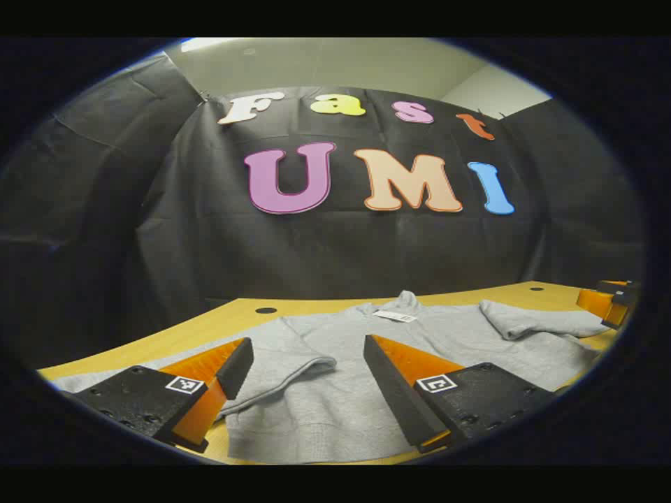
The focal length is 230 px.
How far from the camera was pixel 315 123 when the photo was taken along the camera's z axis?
691 millimetres

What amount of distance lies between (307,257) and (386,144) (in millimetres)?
522

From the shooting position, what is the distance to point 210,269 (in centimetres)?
63.2

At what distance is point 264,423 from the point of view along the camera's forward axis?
4.61 inches

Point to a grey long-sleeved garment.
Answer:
(353,325)

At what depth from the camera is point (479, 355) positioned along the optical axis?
0.705 ft

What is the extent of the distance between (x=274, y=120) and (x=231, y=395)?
35.37 inches

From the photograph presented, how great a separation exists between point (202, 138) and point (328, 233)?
65.3 cm

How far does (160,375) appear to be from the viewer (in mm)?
57

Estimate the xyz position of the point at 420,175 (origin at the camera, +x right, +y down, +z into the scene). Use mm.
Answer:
(287, -283, 666)

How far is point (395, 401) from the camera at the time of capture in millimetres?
79

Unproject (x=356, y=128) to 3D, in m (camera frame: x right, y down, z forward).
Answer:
(0.088, -0.509, 0.704)

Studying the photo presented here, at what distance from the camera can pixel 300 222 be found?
2.203 ft

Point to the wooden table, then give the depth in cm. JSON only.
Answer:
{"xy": [227, 318], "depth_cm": 45.8}

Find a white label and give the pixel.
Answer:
(395, 316)

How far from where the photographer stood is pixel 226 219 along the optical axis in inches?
25.41

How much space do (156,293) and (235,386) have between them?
2.364 ft
